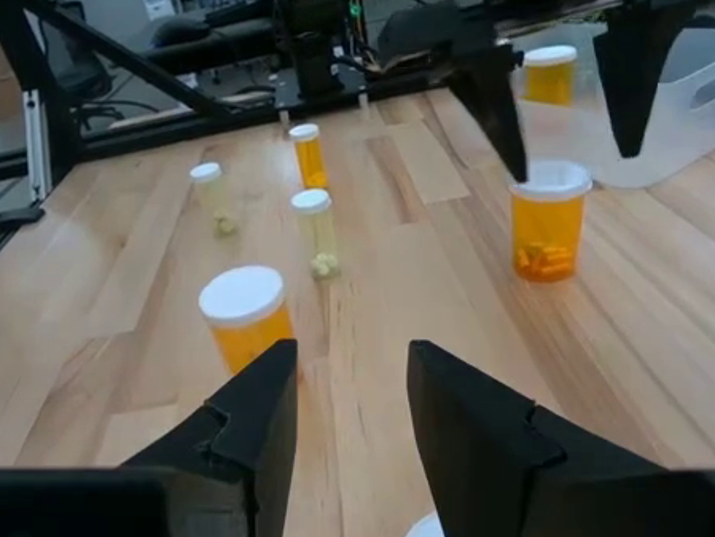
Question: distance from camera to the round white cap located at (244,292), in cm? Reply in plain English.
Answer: The photo places the round white cap located at (244,292) at a depth of 26.6 centimetres.

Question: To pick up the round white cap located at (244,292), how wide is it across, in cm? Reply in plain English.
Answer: The real-world width of the round white cap located at (244,292) is close to 4.3 centimetres.

